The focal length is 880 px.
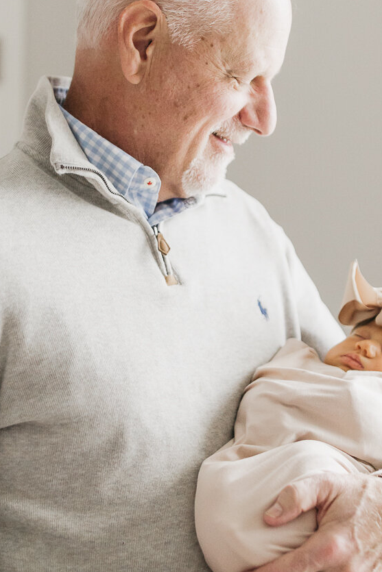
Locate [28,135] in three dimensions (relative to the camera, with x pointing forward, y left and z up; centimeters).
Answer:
(109, 20, 18)

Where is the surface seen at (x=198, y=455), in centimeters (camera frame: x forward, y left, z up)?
(102, -1, -20)

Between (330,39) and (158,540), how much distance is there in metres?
1.34

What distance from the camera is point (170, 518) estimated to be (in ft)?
3.21

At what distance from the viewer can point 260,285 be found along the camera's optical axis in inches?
48.4

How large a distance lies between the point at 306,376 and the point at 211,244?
9.2 inches

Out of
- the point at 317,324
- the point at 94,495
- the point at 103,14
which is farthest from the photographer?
the point at 317,324

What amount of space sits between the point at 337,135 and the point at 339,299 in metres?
0.35

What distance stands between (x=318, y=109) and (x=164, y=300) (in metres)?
1.08

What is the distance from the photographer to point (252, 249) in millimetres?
1268

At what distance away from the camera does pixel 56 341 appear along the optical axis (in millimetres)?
933

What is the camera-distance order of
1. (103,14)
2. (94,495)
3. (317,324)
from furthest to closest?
(317,324)
(103,14)
(94,495)

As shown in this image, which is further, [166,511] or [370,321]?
[370,321]

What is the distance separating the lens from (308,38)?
2.03m

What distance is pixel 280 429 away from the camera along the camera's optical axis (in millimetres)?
1008

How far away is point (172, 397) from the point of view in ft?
3.31

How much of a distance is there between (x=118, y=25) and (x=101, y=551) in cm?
62

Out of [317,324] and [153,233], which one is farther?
[317,324]

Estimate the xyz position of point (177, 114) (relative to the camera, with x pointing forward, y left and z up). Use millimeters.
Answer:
(1095, 17, 208)

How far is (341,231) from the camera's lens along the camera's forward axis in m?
1.96

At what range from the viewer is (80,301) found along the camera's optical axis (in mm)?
968

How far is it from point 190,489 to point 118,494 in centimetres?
9

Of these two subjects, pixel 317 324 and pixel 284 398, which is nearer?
pixel 284 398
